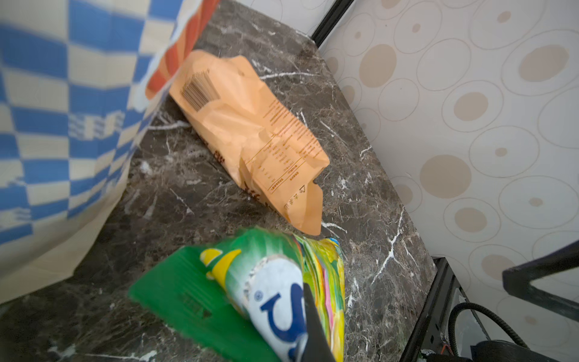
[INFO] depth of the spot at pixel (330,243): 16.3 cm
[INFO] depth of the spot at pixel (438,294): 44.0 cm
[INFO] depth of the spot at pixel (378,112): 60.1 cm
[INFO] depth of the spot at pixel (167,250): 18.8 cm
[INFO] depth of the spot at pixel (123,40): 6.2 cm
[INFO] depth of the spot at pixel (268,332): 6.6 cm
